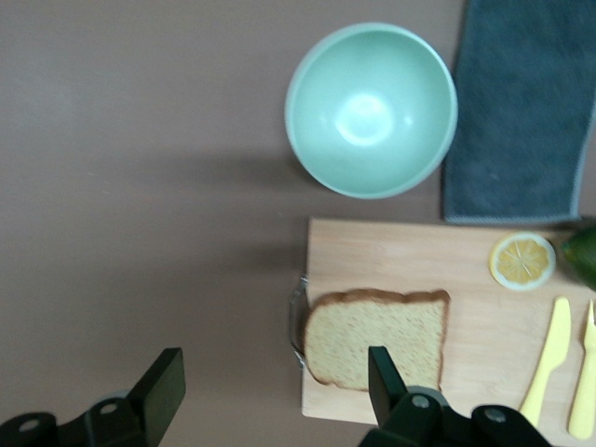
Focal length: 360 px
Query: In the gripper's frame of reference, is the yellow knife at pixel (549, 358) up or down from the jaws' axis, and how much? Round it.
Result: down: 10 cm
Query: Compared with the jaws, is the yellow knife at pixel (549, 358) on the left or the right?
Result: right
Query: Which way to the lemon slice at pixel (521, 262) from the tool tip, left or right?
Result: right
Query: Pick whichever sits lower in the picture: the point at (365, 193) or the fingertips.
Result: the fingertips
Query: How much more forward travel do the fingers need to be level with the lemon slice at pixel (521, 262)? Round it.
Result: approximately 18 cm
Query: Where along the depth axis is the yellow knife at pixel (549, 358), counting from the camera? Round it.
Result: approximately 37 cm
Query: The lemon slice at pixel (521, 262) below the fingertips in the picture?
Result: no
